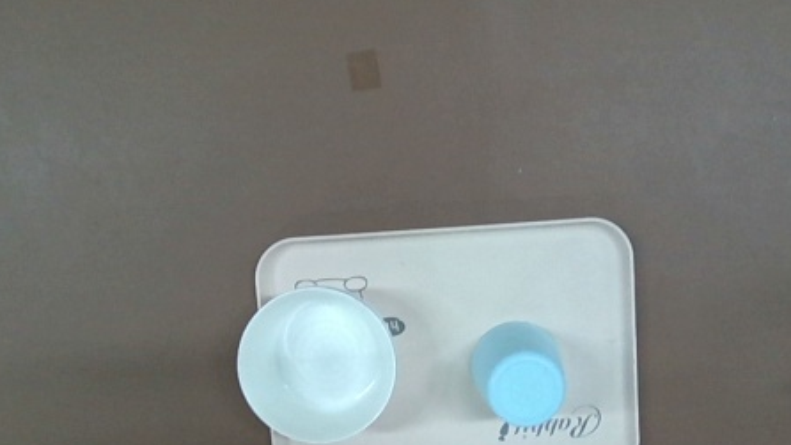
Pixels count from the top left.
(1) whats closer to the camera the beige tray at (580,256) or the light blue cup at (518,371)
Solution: the light blue cup
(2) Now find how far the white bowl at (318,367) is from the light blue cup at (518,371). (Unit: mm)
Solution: 170 millimeters
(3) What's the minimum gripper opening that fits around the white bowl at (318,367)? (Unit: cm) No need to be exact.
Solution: 12 centimeters
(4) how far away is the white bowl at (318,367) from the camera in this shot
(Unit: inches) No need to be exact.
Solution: 22 inches
